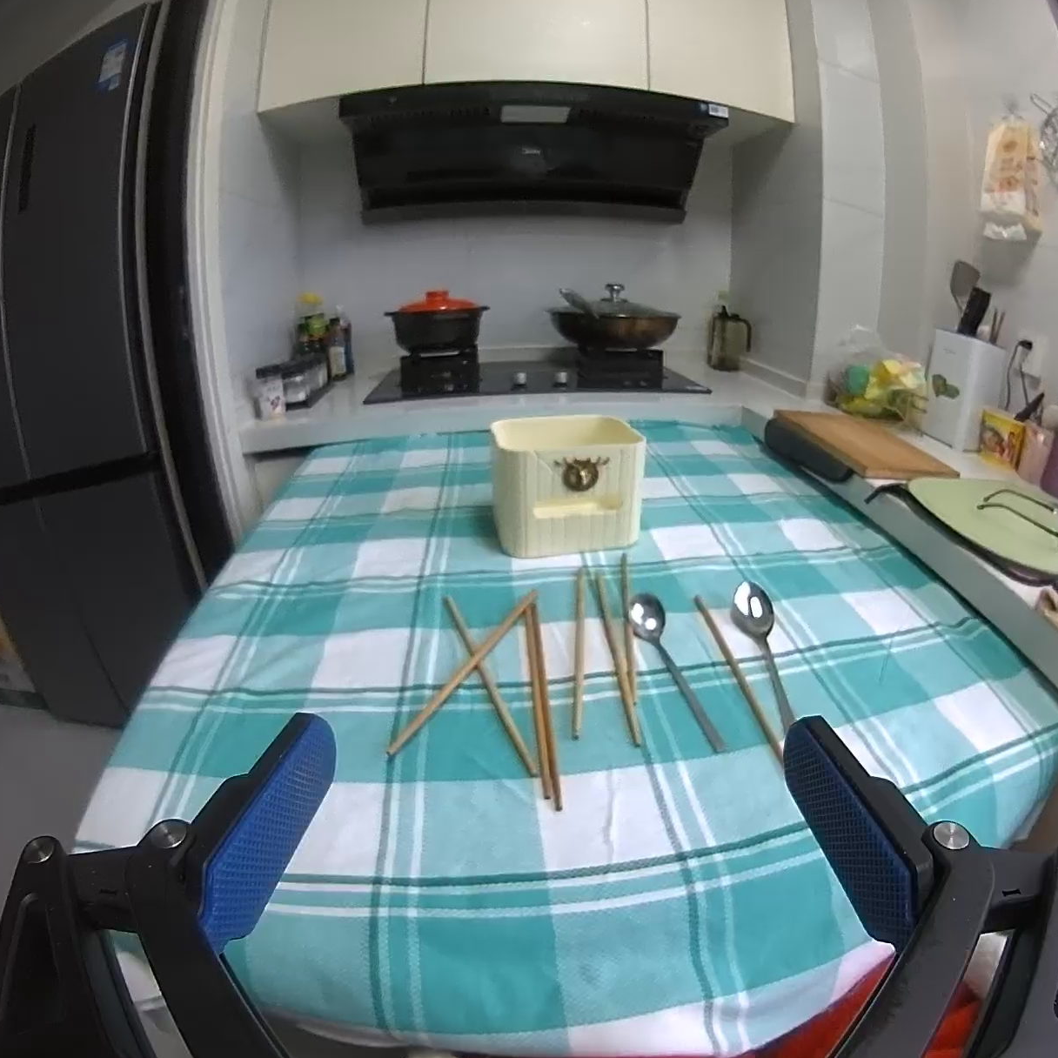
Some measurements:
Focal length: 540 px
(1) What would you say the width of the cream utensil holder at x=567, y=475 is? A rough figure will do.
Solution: 16 centimeters
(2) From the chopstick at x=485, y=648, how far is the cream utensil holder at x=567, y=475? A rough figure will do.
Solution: 21 centimeters
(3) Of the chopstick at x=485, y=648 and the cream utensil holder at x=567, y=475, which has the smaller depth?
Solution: the chopstick
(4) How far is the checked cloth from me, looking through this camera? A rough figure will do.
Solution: 24 centimeters
